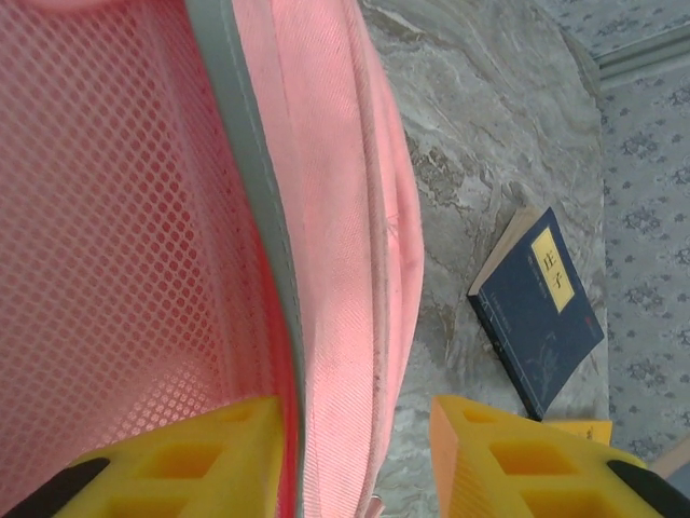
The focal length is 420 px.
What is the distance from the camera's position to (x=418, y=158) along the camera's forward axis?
335 millimetres

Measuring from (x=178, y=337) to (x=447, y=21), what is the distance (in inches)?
14.70

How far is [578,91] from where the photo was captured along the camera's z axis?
1.854 feet

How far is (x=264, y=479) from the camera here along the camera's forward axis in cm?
7.7

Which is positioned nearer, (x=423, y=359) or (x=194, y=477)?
(x=194, y=477)

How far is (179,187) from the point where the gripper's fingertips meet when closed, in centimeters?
6.5

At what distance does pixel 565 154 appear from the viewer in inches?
20.80

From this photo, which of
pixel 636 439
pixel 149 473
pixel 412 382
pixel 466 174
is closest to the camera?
pixel 149 473

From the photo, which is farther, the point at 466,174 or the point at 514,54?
the point at 514,54

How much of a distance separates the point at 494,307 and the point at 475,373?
63mm

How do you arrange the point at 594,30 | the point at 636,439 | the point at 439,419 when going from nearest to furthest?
the point at 439,419, the point at 594,30, the point at 636,439

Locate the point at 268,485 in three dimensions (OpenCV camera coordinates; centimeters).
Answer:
(-1.6, 4.3, 8.1)

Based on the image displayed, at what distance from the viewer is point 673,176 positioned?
610mm

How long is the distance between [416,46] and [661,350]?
57.8cm

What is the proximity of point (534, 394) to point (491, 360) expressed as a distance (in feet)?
0.25

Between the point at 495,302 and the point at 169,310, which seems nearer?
the point at 169,310

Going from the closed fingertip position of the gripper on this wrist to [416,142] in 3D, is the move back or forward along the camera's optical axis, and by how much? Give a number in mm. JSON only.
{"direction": "forward", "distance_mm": 241}

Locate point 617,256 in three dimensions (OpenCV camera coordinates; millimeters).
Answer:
(420, -5, 659)

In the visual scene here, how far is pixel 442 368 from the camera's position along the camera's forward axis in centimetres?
34.9

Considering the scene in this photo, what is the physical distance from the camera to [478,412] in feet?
0.27

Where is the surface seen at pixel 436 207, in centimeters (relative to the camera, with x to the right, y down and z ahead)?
(7.0, -4.3, 34.8)

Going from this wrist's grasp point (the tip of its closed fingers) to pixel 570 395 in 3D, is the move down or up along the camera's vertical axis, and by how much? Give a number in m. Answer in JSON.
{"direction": "down", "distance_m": 0.132}

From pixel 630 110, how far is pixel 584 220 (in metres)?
0.23

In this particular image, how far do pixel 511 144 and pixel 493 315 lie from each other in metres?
0.18

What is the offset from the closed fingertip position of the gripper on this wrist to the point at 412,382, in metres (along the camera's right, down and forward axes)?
(0.046, 0.059, 0.230)

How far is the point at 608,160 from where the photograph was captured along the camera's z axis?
26.44 inches

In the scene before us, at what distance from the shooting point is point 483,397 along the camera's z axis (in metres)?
0.39
